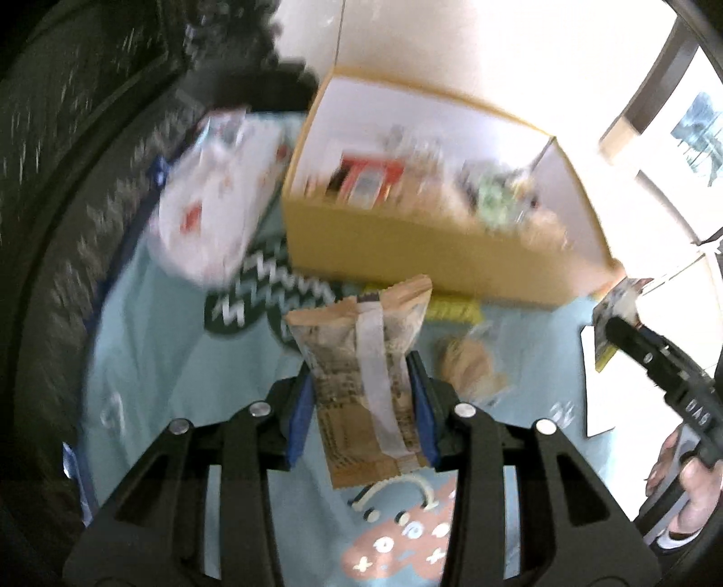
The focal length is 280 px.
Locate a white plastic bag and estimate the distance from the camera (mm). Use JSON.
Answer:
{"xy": [213, 194], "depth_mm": 222}

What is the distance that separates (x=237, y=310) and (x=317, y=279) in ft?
0.27

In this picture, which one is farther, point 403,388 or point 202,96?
point 202,96

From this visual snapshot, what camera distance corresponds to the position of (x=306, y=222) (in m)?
0.18

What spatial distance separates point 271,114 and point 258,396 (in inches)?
13.87

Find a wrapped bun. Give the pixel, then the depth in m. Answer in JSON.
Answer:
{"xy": [470, 361], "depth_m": 0.225}

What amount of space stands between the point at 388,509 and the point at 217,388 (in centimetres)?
19.1

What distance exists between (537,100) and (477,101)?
14.6 cm

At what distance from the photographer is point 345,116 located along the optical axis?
317mm

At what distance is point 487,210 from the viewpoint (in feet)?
0.81

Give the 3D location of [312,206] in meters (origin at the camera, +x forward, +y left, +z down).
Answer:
(0.166, 0.030, -0.051)

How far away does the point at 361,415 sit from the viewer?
0.11 m

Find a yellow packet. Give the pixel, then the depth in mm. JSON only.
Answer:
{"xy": [452, 309], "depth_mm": 260}

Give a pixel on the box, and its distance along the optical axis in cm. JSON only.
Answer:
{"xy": [407, 244], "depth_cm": 19.4}

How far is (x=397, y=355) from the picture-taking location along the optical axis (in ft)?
0.36

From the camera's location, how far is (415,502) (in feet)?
0.66

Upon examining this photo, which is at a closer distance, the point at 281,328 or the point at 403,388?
the point at 403,388

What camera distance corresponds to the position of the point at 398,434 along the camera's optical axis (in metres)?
0.10

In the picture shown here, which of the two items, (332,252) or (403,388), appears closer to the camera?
(403,388)

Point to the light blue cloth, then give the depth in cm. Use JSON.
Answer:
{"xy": [149, 343], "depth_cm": 21.5}

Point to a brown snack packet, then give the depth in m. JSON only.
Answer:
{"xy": [357, 343], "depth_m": 0.110}

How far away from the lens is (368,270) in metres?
0.24

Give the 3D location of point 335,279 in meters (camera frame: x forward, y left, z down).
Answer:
(0.264, 0.025, -0.009)
